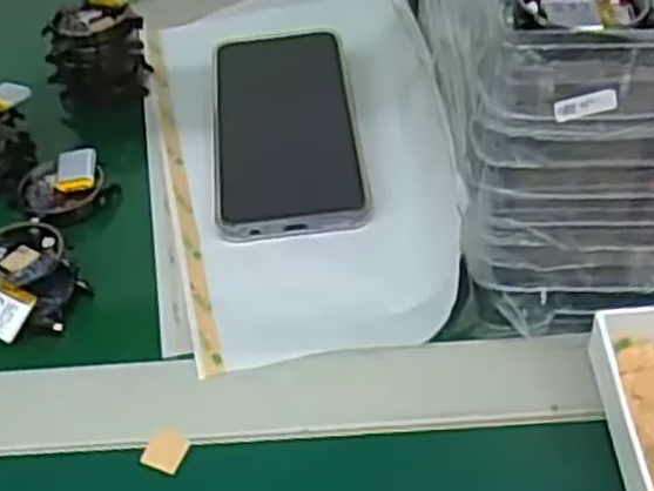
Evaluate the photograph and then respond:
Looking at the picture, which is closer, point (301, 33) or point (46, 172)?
point (46, 172)

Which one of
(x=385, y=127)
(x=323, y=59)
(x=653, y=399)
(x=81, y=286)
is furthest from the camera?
(x=323, y=59)

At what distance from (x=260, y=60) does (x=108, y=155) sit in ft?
0.369

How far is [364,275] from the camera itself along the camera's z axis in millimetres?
409

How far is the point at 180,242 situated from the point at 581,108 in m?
0.216

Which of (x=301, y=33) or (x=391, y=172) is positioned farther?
(x=301, y=33)

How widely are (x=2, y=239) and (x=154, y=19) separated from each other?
23.1 centimetres

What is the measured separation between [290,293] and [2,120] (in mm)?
182

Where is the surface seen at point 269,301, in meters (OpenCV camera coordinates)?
(-0.026, 0.025, 0.401)

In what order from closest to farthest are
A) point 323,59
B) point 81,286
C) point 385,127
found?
point 81,286 < point 385,127 < point 323,59

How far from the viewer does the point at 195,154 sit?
482 mm

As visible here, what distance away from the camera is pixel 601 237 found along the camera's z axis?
0.349 m

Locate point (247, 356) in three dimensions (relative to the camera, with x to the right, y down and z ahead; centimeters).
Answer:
(-3.4, 4.7, 37.3)

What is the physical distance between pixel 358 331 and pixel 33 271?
152 millimetres

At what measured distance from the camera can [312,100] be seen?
49.8cm

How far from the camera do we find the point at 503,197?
33.3 centimetres

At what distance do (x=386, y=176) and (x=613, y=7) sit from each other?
0.159 meters

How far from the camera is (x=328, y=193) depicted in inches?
17.58

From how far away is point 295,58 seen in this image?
527mm

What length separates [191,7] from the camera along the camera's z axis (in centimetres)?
60.8

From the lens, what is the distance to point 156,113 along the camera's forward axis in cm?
51.9

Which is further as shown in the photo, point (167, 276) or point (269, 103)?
point (269, 103)

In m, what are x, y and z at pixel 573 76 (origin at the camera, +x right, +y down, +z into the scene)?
(0.085, -0.058, 0.307)
